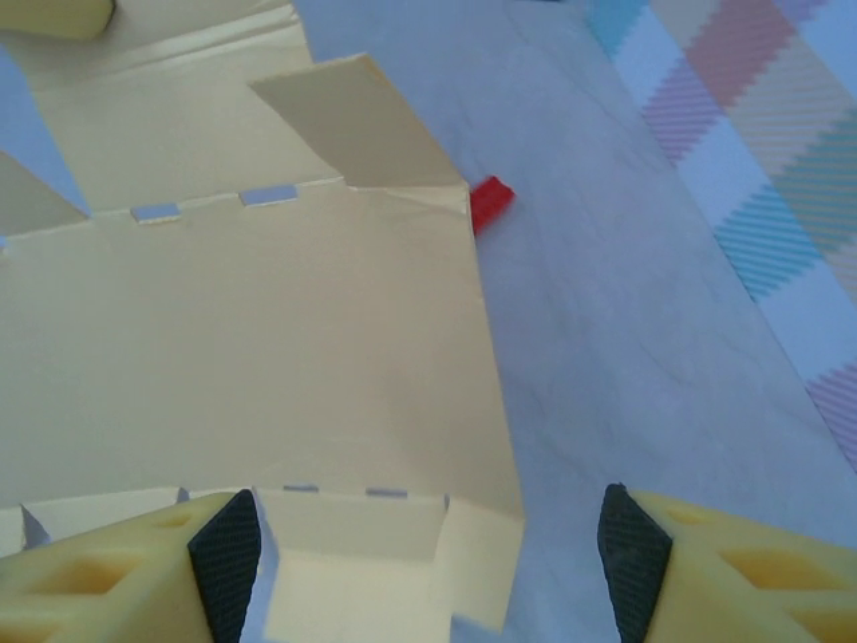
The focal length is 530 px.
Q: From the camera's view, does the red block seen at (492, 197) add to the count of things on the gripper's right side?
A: yes
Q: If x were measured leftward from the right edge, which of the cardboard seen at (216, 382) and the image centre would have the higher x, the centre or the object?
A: the object
